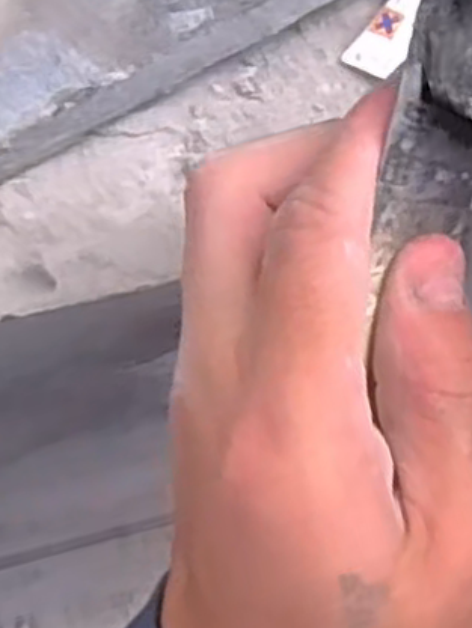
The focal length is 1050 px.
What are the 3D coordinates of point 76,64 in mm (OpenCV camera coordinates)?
(-46, -71, 300)

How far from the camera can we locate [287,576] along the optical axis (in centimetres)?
19.2

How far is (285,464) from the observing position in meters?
0.185

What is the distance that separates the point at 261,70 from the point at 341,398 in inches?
6.42

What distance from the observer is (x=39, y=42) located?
305 millimetres

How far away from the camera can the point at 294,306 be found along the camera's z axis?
0.187 meters

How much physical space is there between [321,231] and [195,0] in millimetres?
139

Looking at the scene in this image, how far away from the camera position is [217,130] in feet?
1.041

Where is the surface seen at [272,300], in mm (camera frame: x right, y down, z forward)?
(7, -3, 191)

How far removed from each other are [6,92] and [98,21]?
0.109 feet

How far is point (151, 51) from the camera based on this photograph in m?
0.297

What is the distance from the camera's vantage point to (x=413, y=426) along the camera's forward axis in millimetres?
206

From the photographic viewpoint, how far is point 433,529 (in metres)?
0.200

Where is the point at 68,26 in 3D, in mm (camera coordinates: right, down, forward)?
(-49, -84, 305)

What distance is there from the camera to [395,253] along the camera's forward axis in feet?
0.683

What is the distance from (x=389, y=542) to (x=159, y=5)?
0.581 ft

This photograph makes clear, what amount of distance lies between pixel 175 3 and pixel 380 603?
7.16 inches

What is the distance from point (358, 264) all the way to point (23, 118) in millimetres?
143
